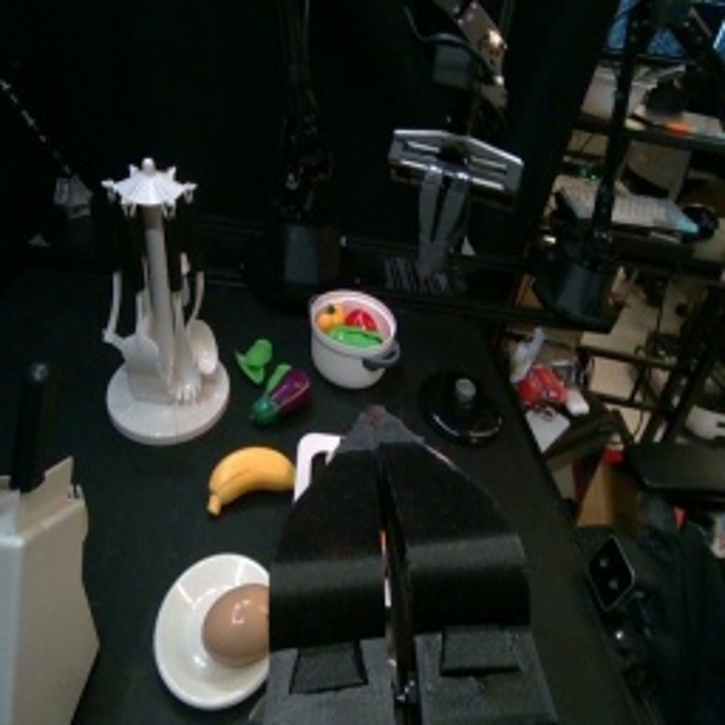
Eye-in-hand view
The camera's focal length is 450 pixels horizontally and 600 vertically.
- Point (276, 644) is it farther from camera than the white branched mug stand seen at (160, 341)?
- Nope
- Tell me whether point (666, 114) is closer to the camera than the white saucer seen at (182, 632).
- Nope
- For this image, is point (414, 556) less than 6 inches away from the camera?
- Yep
- closer to camera: point (202, 463) or point (332, 494)?
- Point (332, 494)
